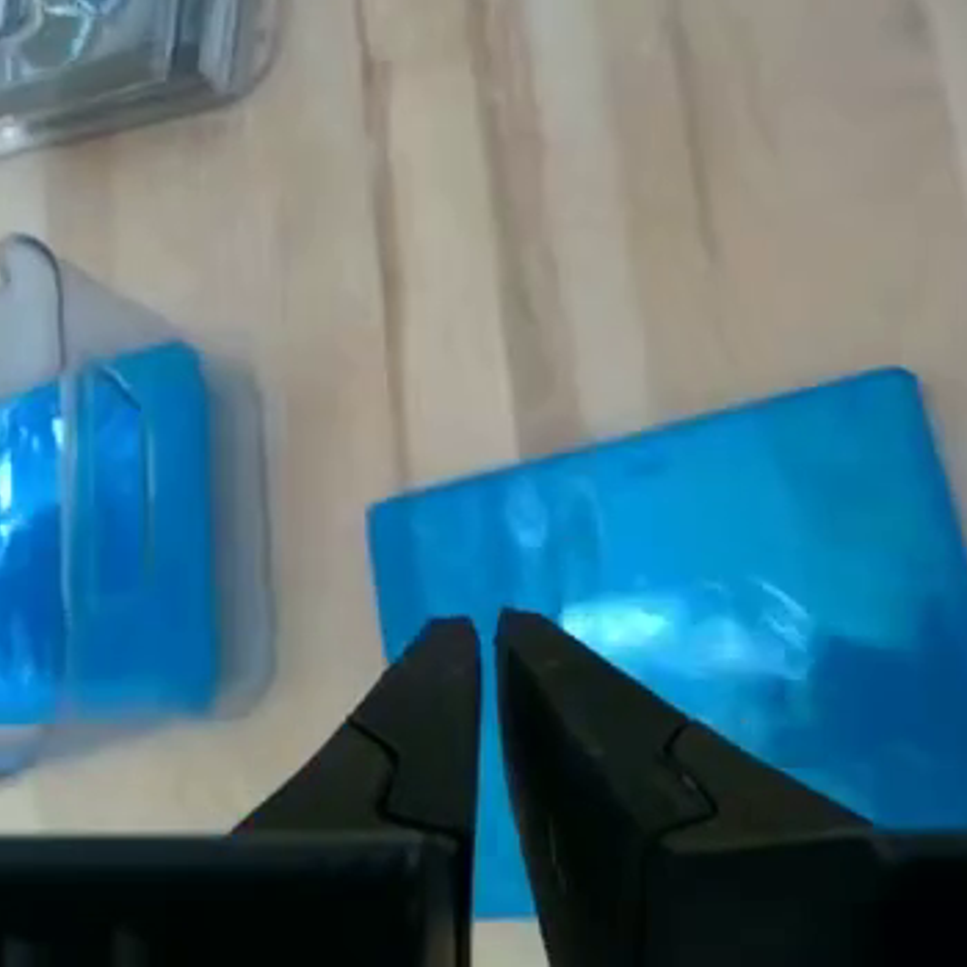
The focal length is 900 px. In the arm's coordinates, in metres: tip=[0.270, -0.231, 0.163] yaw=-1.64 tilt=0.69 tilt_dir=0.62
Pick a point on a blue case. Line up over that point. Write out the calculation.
Blue case: at (733, 542)
Going straight down, the gripper lands at: (703, 631)
Offset right in the image ~ 0.009 m
Offset up in the image ~ 0.025 m
Image right, in the arm's axes = (cos(yaw), sin(yaw)) = (cos(-1.64), sin(-1.64)) = (-0.069, -0.998)
Image up, in the arm's axes = (-sin(yaw), cos(yaw)) = (0.998, -0.069)
Move = offset right * image right + offset up * image up = 0.009 * (-0.069, -0.998) + 0.025 * (0.998, -0.069) = (0.024, -0.011) m
Target = tip + move = (0.270, -0.231) + (0.024, -0.011) = (0.294, -0.242) m
Length of the move = sqrt(0.024**2 + (-0.011)**2) = 0.026 m
Lined up before moving (within 0.02 m)? 0.026 >= 0.02, so no
